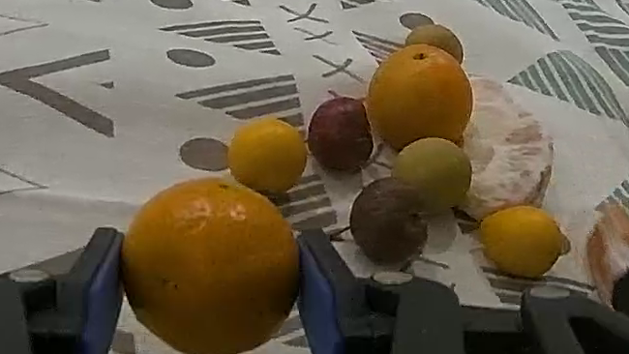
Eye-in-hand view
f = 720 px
width of the dark brown fruit seen at x=385, y=213: 23 mm.
the green fruit seen at x=428, y=164 camera depth: 234 mm.
d(the dark brown fruit seen at x=385, y=213, the green fruit seen at x=428, y=164): 34 mm.
